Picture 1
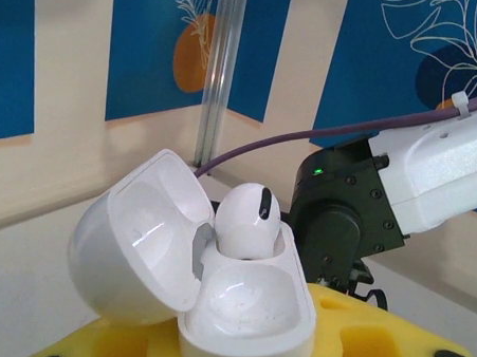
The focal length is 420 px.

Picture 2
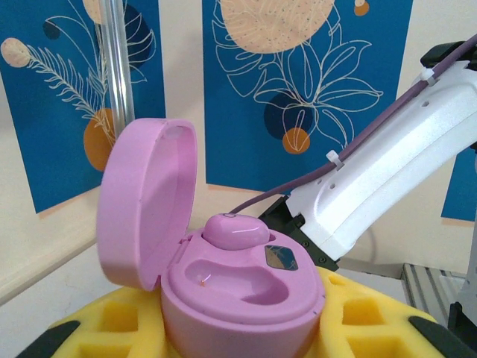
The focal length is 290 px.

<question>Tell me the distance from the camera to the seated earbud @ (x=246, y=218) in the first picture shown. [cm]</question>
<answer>8.4</answer>
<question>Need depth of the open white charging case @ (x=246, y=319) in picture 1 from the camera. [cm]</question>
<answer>6.3</answer>
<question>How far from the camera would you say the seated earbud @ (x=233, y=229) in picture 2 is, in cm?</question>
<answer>8.6</answer>
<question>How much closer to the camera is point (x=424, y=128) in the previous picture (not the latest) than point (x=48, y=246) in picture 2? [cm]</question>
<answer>37.7</answer>
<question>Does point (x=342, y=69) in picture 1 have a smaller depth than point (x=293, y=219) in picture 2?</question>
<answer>no</answer>
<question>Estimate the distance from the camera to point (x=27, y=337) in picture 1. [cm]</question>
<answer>45.5</answer>
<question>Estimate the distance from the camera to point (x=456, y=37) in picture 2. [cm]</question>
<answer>51.2</answer>
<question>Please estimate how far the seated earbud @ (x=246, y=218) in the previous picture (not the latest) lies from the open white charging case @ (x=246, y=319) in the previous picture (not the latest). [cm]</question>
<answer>2.4</answer>
